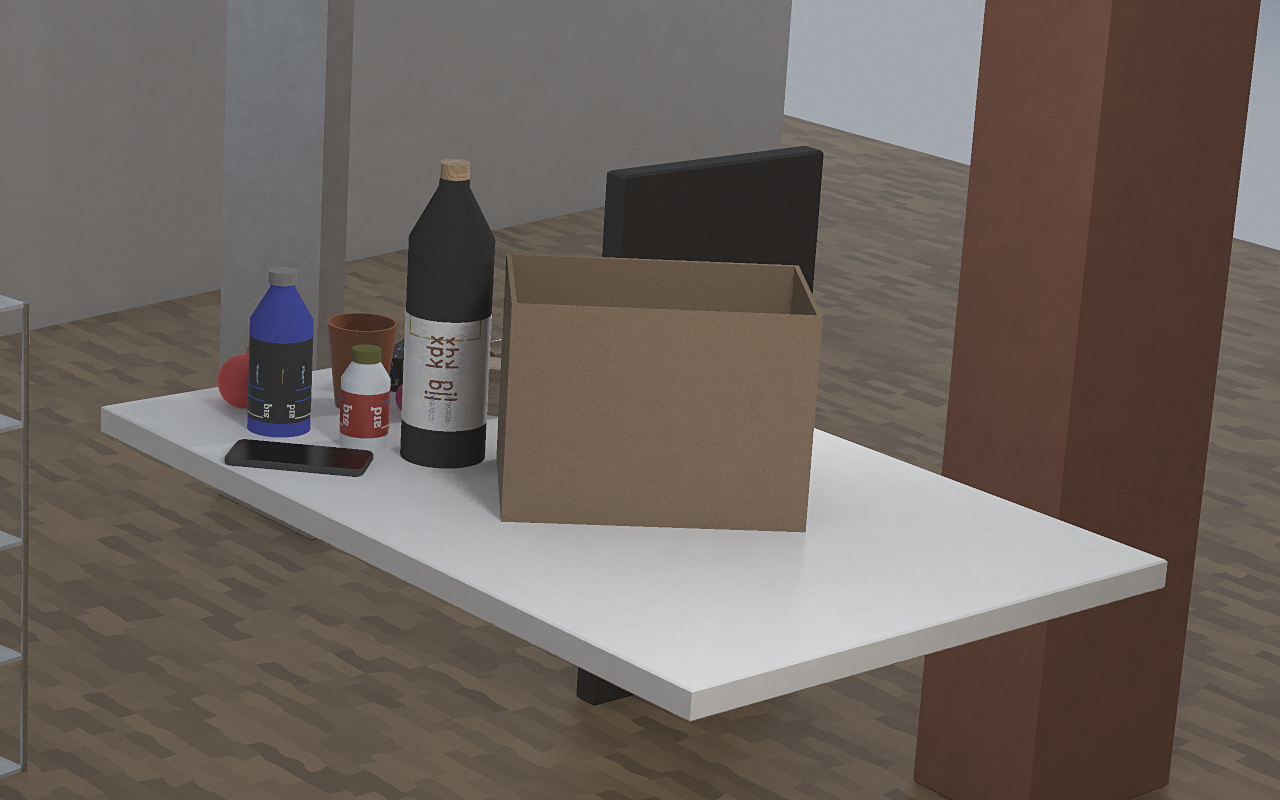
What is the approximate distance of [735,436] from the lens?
302.0 cm

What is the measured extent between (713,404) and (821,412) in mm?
3345

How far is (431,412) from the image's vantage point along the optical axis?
3.162m

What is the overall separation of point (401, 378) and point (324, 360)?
6.300 feet

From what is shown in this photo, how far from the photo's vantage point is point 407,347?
316.7cm

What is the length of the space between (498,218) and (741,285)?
4540mm

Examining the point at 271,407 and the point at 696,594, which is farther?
the point at 271,407

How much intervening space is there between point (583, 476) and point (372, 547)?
21.8 cm

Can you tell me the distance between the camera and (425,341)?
314.4 centimetres

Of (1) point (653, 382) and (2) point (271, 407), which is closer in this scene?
(1) point (653, 382)

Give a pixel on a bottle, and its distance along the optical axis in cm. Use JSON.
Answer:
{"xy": [280, 360], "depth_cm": 322.0}

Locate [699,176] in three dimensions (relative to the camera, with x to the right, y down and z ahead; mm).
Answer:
(89, -333, 4616)

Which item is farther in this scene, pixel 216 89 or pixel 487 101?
pixel 487 101

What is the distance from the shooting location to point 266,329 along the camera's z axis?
3.213 metres

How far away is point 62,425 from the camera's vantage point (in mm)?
5951

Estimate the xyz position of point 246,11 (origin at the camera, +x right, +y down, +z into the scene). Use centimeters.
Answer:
(-67.4, -66.6, 531.7)

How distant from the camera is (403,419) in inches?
125.66

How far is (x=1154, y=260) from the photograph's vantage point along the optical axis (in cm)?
425.2
